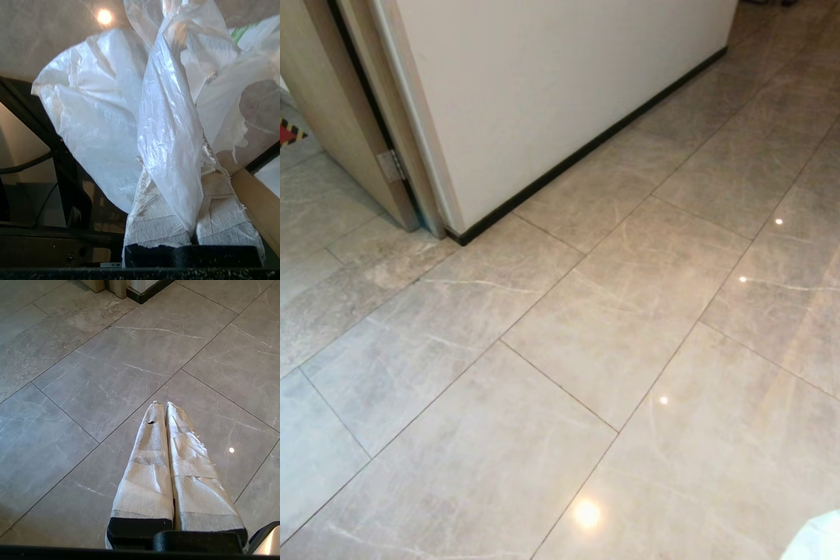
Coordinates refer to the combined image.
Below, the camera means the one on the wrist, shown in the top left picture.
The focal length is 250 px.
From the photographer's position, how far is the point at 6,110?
1.345 feet

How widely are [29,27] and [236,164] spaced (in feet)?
2.204

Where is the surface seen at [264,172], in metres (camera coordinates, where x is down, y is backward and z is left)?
(0.096, -0.727, -0.368)

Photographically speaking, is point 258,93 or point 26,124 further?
point 258,93

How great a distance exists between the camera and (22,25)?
60.0 centimetres

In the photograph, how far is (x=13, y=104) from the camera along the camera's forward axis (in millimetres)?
413

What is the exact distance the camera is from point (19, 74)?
62.9 centimetres

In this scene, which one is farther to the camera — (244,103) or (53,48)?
(244,103)

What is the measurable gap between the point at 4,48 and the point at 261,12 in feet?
2.122

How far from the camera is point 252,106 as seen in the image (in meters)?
0.707

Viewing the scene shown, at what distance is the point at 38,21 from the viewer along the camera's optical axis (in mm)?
600

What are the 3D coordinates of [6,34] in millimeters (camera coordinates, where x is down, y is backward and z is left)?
(-246, -602, 308)

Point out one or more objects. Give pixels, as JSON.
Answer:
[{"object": "trash bag", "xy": [108, 109]}]

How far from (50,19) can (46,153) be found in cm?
34.4

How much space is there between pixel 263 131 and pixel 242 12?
338 mm

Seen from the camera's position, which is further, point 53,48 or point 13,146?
point 53,48

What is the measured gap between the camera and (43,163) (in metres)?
0.449

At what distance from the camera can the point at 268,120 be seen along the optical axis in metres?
0.726
